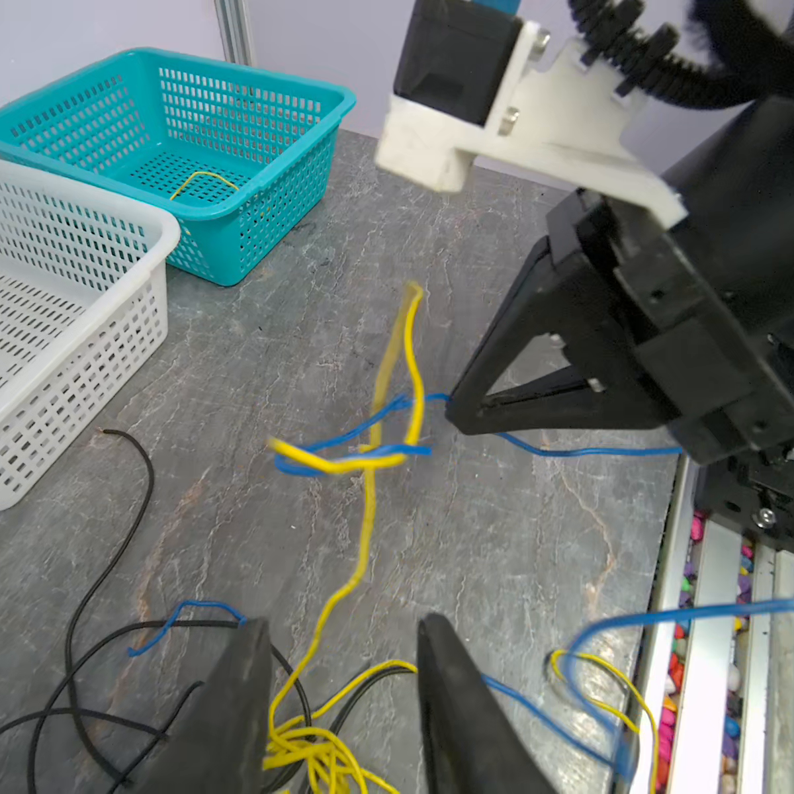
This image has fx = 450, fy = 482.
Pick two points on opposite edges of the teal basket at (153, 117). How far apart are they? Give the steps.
True size ≈ 35.3 cm
Opposite edges: (21, 98), (320, 198)
Size in pixels = √((320 - 21)² + (198 - 98)²) = 315 px
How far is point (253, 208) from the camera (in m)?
0.413
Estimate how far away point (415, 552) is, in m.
0.303
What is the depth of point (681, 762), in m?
0.238
